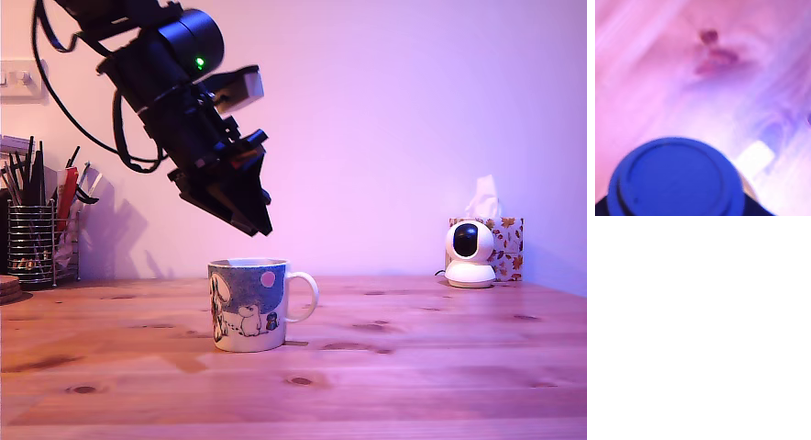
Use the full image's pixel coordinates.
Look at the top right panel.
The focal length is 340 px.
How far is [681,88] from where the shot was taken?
0.854 feet

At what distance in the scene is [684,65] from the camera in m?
0.266

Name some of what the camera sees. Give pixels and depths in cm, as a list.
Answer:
- dark capsule (675,191): 7.9 cm

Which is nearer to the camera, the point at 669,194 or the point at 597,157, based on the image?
the point at 669,194

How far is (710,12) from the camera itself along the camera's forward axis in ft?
0.927

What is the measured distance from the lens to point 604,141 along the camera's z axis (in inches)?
9.47

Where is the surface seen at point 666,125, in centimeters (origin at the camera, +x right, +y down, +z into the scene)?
(-2.6, 1.3, 25.0)

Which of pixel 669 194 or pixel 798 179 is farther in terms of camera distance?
pixel 798 179

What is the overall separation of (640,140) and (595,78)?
59mm

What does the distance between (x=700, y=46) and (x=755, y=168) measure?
10.2 cm

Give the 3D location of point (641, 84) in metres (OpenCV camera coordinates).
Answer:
(-0.047, -0.018, 0.257)

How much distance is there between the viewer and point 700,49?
0.272 metres

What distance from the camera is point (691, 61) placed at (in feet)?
0.877

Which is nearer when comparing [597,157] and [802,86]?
[597,157]

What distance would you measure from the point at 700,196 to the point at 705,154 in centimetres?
1.2

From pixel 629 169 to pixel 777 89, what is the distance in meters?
0.204

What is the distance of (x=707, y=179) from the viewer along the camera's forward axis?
0.271 feet

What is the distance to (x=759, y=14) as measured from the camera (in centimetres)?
28.7
